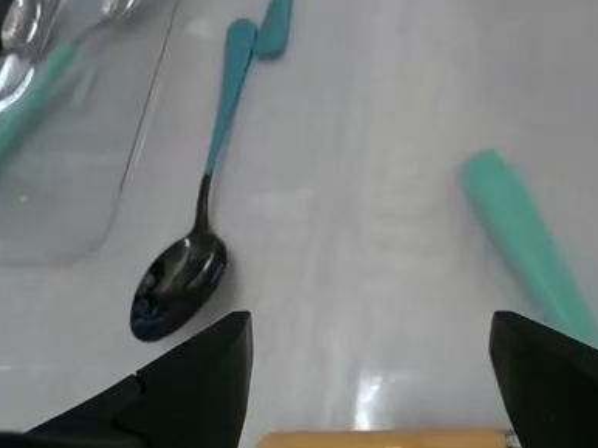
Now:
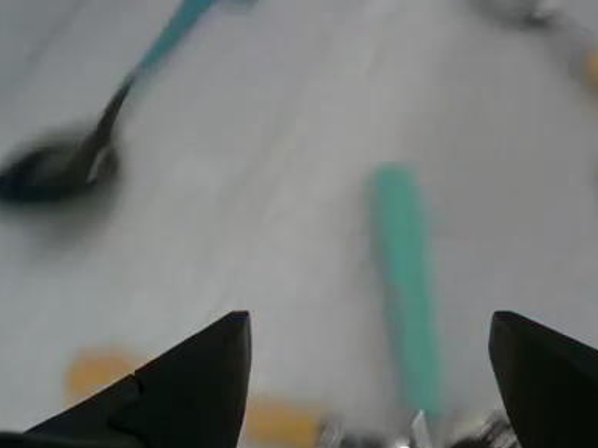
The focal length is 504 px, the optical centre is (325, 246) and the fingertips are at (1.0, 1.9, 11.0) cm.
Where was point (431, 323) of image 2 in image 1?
[575, 292]
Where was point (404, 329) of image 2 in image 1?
[549, 309]
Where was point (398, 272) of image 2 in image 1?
[522, 253]
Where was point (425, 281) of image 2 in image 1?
[553, 252]
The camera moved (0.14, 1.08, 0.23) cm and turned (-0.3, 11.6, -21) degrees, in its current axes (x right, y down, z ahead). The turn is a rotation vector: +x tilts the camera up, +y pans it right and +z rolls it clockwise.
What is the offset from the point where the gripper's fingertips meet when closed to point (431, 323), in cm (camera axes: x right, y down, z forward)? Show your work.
Same point in image 1: (575, 292)
Lens distortion: small
Corrected for the turn = (575, 292) rotated by (0.3, -11.6, 21) degrees = (430, 349)
Shift in y = 349 - 323 = 26 px
Pixels from centre = 349 - 246 = 103 px
Depth = (focal length * move down - pixels from centre * move ahead) / shift = (504 * 1.08 - 103 * 0.23) / 26 = (544.32 - 23.69) / 26 = 520.63 / 26 = 20.0 cm
Right of the camera = (x - centre x) * depth / focal length = (431 - 325) * 20.0 / 504 = 4.2 cm
Down from the camera = (y - centre y) * depth / focal length = (323 - 246) * 20.0 / 504 = 3.1 cm
Offset = (right, down, depth) - fingertips = (4.2, 3.1, 20.0) - (1.0, 1.9, 11.0) = (3.2, 1.2, 9.0) cm
If I closed now, would that point be between the fingertips? no
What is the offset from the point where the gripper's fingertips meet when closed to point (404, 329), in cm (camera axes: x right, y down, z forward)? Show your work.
Same point in image 1: (549, 309)
Lens distortion: small
Corrected for the turn = (549, 309) rotated by (0.3, -11.6, 21) degrees = (404, 356)
Shift in y = 356 - 329 = 27 px
Pixels from centre = 356 - 246 = 110 px
Depth = (focal length * move down - pixels from centre * move ahead) / shift = (504 * 1.08 - 110 * 0.23) / 27 = (544.32 - 25.3) / 27 = 519.02 / 27 = 19.2 cm
Right of the camera = (x - centre x) * depth / focal length = (404 - 325) * 19.2 / 504 = 3.0 cm
Down from the camera = (y - centre y) * depth / focal length = (329 - 246) * 19.2 / 504 = 3.2 cm
Offset = (right, down, depth) - fingertips = (3.0, 3.2, 19.2) - (1.0, 1.9, 11.0) = (2.0, 1.3, 8.2) cm
If I closed now, would that point be between the fingertips? no
